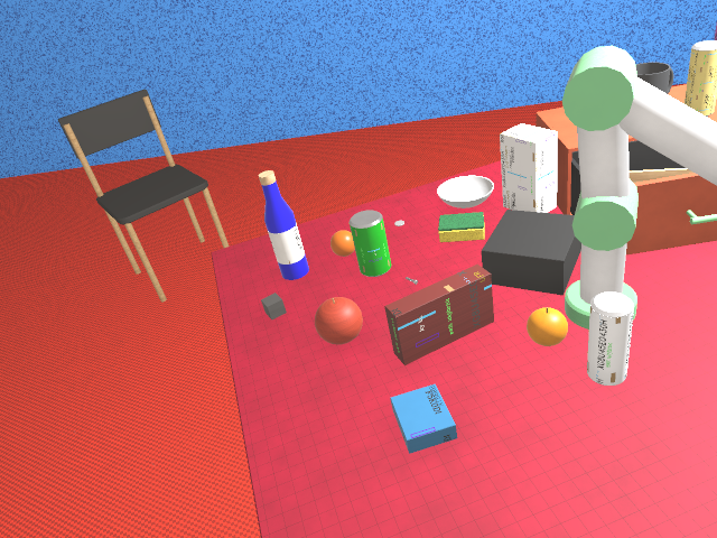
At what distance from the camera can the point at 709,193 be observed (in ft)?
3.143

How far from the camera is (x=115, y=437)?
1.997 meters

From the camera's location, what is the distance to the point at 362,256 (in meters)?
1.107

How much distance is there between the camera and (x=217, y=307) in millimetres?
2559

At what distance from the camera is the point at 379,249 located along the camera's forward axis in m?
1.097

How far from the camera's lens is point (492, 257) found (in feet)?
3.296

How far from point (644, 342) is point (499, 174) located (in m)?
0.659

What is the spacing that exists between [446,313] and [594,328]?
0.226m

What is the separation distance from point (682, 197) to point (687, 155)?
28.5 centimetres

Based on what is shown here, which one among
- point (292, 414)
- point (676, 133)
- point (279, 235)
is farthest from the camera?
point (279, 235)

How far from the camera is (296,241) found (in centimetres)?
114.2

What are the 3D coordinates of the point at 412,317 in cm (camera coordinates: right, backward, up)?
(8.4, -86.7, -7.5)

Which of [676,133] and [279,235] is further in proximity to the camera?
[279,235]

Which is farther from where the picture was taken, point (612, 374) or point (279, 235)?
point (279, 235)

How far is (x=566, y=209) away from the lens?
3.831 feet

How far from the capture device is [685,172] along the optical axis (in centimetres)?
113.2

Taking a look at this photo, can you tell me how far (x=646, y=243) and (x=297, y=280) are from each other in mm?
672

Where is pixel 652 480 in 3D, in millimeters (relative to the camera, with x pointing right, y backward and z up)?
(351, -670, -252)

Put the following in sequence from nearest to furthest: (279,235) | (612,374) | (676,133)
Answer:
(676,133)
(612,374)
(279,235)

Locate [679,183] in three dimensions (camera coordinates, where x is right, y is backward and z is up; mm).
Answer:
(542, -947, 145)

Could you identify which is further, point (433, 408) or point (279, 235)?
point (279, 235)

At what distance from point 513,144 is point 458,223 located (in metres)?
0.196

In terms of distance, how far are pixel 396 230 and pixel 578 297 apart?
1.542ft
